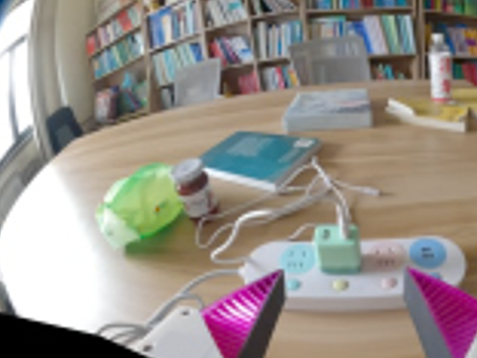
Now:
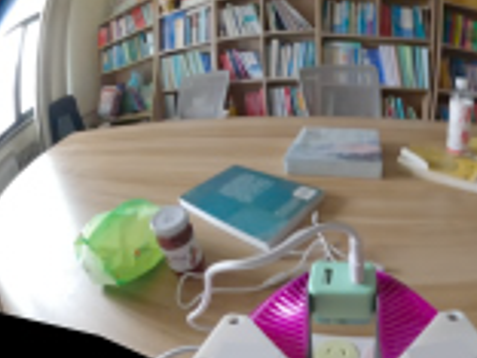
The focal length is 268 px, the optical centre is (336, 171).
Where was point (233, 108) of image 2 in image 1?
[228, 93]
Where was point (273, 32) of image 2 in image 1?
[259, 15]
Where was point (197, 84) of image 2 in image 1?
[190, 74]
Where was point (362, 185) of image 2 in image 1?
[355, 133]
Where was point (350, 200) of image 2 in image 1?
[345, 145]
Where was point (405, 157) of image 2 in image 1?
[392, 107]
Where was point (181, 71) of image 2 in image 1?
[174, 65]
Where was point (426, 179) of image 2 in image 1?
[413, 123]
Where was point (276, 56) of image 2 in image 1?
[265, 38]
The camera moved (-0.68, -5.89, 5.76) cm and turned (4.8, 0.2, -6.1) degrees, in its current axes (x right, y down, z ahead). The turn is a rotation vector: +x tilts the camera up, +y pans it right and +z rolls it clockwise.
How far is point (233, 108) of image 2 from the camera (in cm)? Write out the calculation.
In image 1: (228, 93)
Lens distortion: too large to triangulate
Depth ≈ 197.6 cm
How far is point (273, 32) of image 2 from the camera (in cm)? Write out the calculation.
In image 1: (259, 15)
Lens distortion: too large to triangulate
Depth ≈ 166.8 cm
